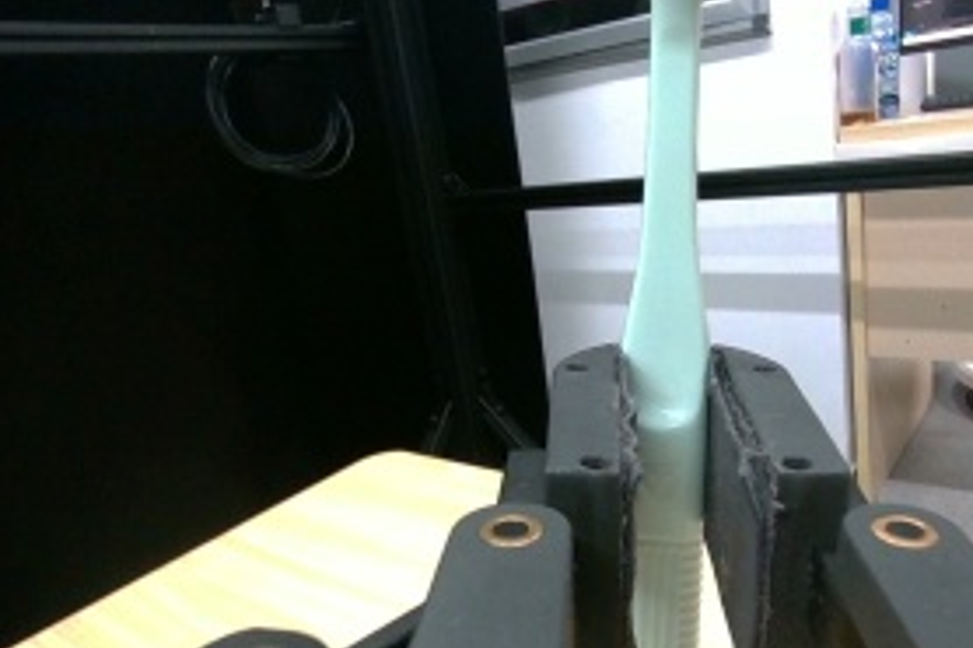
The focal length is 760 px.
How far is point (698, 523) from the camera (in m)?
0.107
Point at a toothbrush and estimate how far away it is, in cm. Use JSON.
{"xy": [666, 345], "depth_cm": 10.2}
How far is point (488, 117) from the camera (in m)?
1.408
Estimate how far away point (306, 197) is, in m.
1.367
